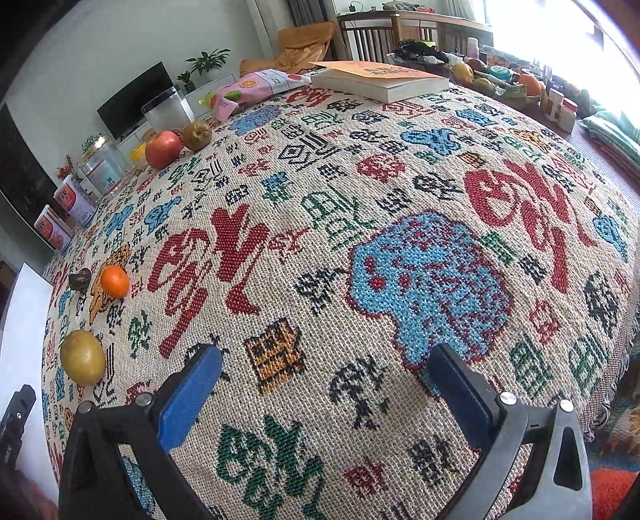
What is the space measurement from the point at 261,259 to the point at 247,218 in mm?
48

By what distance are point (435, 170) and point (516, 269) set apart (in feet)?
0.344

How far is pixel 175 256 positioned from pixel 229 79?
2769mm

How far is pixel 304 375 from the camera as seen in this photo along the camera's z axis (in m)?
0.118

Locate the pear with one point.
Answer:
[83, 357]

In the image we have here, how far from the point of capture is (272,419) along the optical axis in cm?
10.9

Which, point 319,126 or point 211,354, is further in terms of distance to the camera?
point 319,126

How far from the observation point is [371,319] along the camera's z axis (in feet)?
0.410

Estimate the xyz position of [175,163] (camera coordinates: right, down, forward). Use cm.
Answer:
(-24.3, -18.3, 31.9)

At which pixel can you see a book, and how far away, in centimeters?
(379, 81), 25.3 centimeters

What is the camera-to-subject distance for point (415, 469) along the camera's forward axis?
8.2cm

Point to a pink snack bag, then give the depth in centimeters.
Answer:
(256,86), 34.0 centimeters

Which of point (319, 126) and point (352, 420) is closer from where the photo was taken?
point (352, 420)

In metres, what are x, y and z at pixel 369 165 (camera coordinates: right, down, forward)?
(0.039, -0.095, 0.195)

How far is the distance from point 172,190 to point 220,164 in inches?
3.00

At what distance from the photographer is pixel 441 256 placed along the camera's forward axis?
13.6 cm

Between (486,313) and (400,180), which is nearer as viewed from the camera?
(486,313)

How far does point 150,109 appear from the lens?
285 millimetres

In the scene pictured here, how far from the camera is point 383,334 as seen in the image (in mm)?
121

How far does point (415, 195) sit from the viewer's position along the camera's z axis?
0.165 meters
